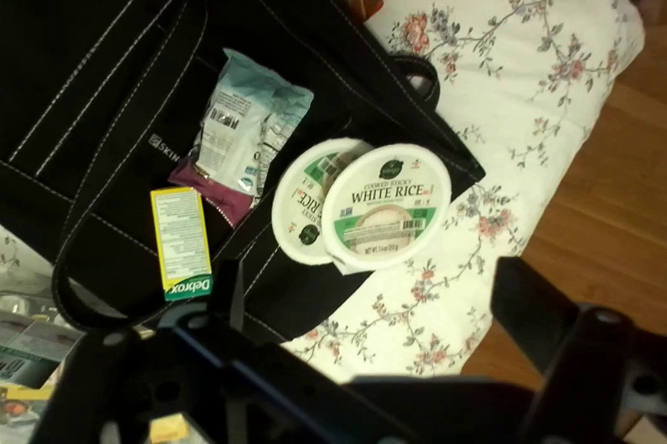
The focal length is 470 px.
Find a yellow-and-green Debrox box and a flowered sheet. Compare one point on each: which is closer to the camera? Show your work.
Yellow-and-green Debrox box: pixel (181, 240), depth ≈ 43.9 cm
Flowered sheet: pixel (535, 99), depth ≈ 48.4 cm
Comparison: 43.9 < 48.4
Closer to the camera: yellow-and-green Debrox box
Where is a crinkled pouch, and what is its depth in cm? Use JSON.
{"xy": [240, 127], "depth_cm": 39.7}
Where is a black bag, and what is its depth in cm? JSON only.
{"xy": [183, 105], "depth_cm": 45.4}
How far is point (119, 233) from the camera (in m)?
0.468
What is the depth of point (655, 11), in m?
0.503
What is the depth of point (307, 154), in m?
0.436
